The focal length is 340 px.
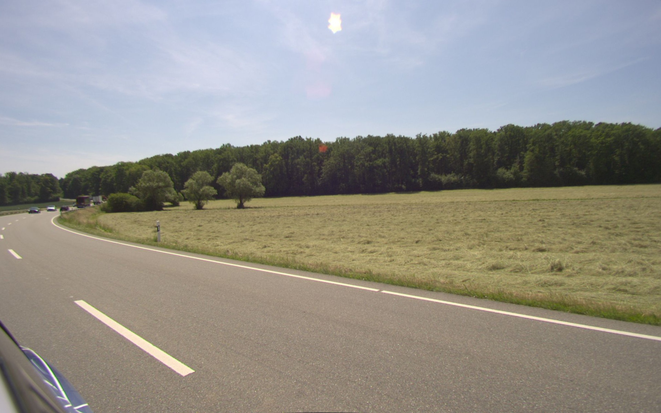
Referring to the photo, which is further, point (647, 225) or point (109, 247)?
point (647, 225)

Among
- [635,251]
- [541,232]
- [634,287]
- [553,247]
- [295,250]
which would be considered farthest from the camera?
[541,232]

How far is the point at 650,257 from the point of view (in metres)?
12.4

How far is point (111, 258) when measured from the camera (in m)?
11.3

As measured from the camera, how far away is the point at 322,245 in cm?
2070

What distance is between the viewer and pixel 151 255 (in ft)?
39.8

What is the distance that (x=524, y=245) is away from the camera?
16720 mm

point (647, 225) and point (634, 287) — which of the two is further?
point (647, 225)

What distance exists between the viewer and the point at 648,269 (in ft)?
34.2

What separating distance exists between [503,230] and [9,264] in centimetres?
2457

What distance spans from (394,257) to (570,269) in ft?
20.7

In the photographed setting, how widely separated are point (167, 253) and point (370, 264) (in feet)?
26.2

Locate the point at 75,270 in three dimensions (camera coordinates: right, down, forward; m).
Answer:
(-6.51, 1.65, 8.95)

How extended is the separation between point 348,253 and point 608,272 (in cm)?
1031

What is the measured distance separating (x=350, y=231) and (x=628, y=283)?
1953cm

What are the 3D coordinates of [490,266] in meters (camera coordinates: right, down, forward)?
(5.97, 2.15, 12.42)

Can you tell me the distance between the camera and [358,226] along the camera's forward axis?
108 feet

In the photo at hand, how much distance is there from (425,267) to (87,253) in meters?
12.8

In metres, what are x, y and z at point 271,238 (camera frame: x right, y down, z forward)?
(-4.29, 2.57, 27.45)

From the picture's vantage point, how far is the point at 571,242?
15132 millimetres

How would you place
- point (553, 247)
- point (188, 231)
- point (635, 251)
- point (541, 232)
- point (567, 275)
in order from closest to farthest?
point (567, 275) → point (635, 251) → point (553, 247) → point (541, 232) → point (188, 231)

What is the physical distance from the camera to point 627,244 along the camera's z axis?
15.5 m

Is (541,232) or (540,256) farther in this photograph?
(541,232)
